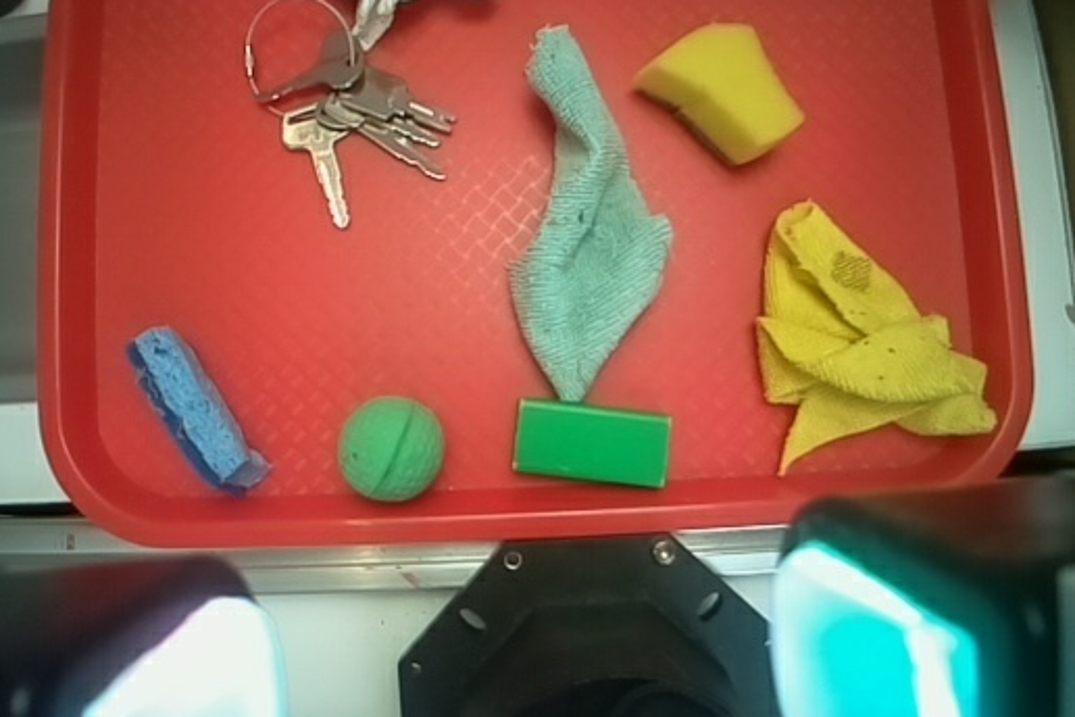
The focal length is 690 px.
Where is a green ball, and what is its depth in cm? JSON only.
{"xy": [392, 449], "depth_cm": 25.0}
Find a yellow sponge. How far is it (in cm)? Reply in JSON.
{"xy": [721, 92], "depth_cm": 26.4}
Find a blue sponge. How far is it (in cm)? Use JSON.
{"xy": [194, 407], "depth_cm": 25.8}
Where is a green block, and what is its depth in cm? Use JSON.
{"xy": [592, 442], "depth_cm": 26.5}
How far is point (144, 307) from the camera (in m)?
0.280
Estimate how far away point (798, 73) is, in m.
0.298
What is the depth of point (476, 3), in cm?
29.4
